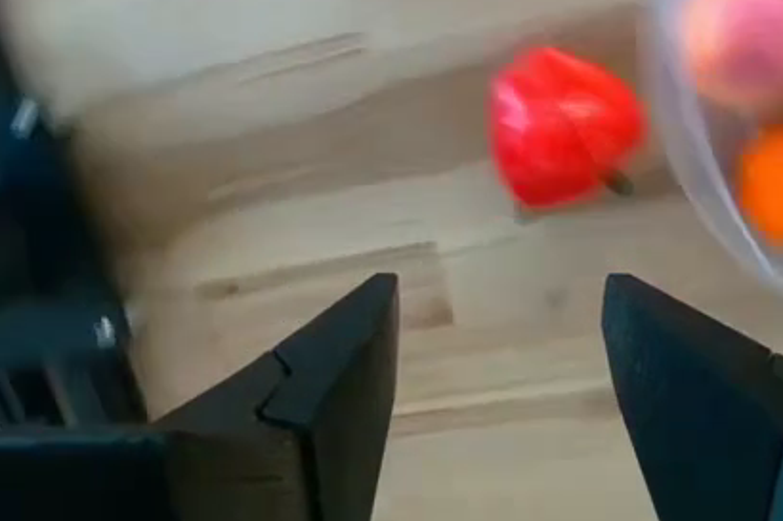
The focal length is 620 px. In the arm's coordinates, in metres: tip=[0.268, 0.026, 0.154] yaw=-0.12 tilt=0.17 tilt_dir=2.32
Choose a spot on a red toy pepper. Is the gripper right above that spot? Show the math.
Red toy pepper: at (570, 126)
Where the gripper would land: (531, 172)
Offset right in the picture ≈ 0.014 m
Offset up in the picture ≈ 0.017 m
Picture right, in the arm's axes = (cos(yaw), sin(yaw)) = (cos(-0.12), sin(-0.12)) = (0.993, -0.120)
Picture up, in the arm's axes = (-sin(yaw), cos(yaw)) = (0.120, 0.993)
Move = offset right × picture right + offset up × picture up = 0.014 × (0.993, -0.120) + 0.017 × (0.120, 0.993) = (0.016, 0.015) m
Goal = tip + move = (0.268, 0.026) + (0.016, 0.015) = (0.284, 0.041) m
Distance to move = √(0.016² + 0.015²) = 0.022 m
Lined up (within 0.02 m)? 0.022 ≥ 0.02, so no
